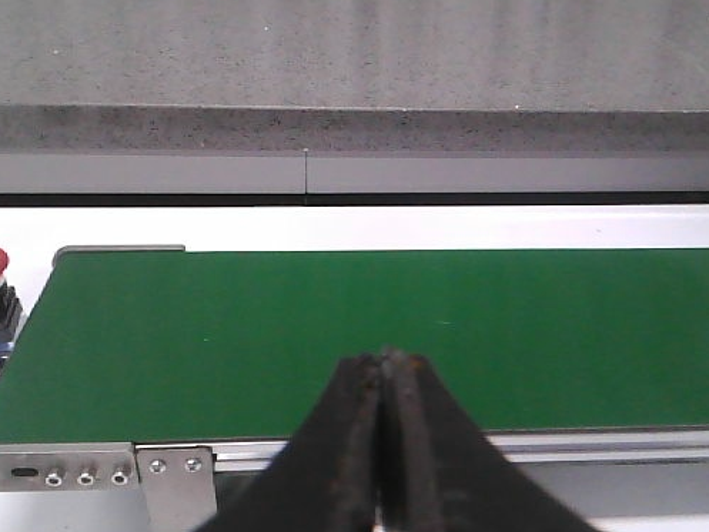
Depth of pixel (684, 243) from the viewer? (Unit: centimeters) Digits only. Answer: 57.9
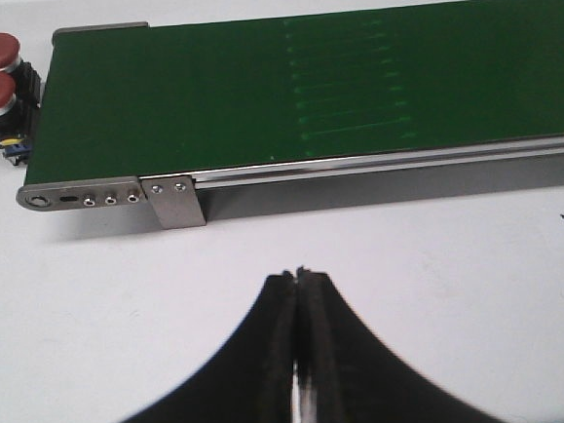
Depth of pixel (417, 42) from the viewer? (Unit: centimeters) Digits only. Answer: 38.1
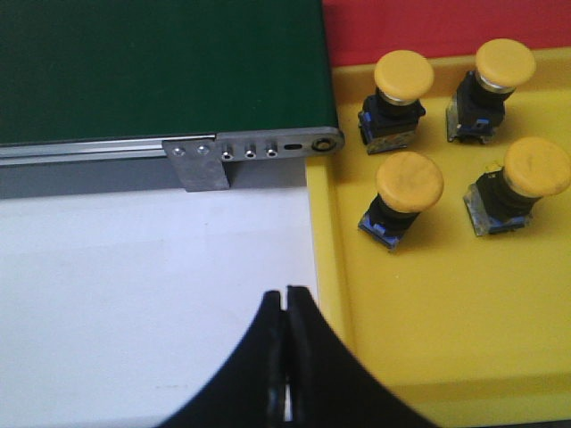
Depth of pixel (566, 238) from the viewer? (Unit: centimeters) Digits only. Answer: 31.0
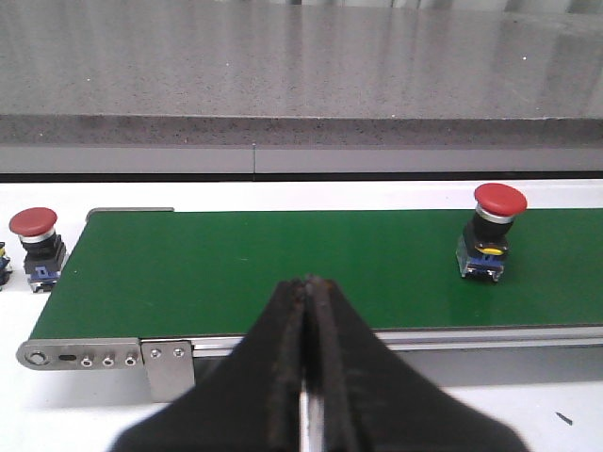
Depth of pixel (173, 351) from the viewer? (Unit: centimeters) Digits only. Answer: 32.1
